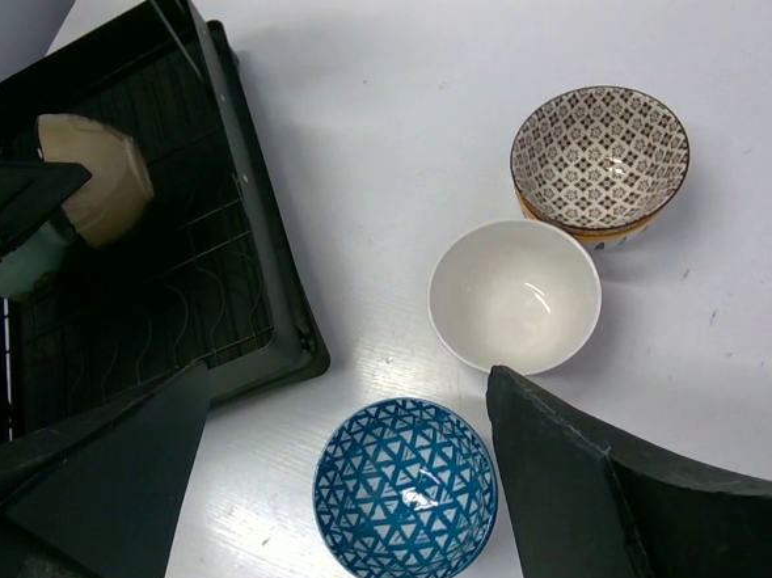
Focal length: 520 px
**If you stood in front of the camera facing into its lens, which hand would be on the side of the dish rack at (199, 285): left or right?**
Right

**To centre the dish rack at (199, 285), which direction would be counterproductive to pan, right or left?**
Right

